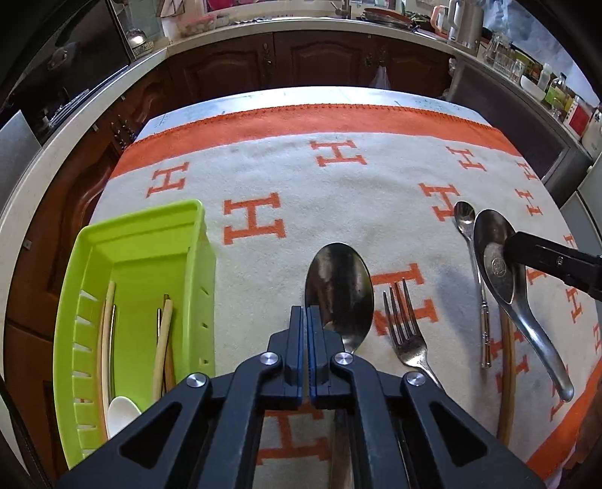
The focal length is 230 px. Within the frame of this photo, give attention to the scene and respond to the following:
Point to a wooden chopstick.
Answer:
(506, 375)

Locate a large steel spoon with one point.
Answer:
[340, 285]

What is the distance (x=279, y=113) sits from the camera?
25.2cm

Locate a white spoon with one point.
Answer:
(120, 413)

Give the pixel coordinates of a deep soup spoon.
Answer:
(504, 271)

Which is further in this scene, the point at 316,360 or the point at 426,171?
the point at 426,171

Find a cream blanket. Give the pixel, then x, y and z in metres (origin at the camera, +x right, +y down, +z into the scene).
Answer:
(338,188), at (0.032, -0.056, 0.185)

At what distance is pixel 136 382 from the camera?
111 millimetres

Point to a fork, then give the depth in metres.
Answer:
(406, 331), 0.129 metres

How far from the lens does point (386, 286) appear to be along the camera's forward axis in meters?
0.145

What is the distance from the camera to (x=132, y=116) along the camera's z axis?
0.349 meters

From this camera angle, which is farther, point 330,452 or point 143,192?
point 143,192

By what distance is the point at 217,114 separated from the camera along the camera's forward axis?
0.269 m

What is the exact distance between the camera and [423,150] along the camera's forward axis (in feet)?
0.710

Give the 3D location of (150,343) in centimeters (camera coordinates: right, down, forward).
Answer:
(-10.2, 6.0, 12.5)

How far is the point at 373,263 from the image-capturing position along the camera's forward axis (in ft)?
0.501

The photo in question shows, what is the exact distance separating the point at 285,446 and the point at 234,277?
11.3 cm

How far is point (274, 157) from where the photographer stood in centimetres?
20.7

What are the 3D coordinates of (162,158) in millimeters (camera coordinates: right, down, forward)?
(-162, -114, 220)

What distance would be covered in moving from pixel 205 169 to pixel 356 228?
0.506 ft

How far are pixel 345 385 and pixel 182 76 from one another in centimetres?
90.3

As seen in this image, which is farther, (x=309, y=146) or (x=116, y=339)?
(x=309, y=146)

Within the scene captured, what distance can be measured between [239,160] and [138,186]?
0.120m
